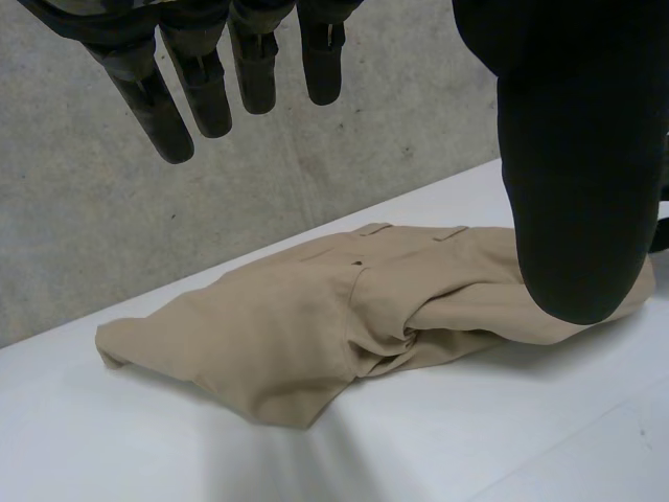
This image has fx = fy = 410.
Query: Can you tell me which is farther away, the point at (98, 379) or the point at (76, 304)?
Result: point at (76, 304)
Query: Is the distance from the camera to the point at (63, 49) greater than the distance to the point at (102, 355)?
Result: Yep
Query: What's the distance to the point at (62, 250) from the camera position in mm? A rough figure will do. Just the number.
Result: 600
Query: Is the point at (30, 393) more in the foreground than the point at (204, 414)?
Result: Nope
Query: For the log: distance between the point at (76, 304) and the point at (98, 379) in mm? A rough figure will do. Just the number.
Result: 251
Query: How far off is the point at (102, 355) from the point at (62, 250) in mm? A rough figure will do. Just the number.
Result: 260
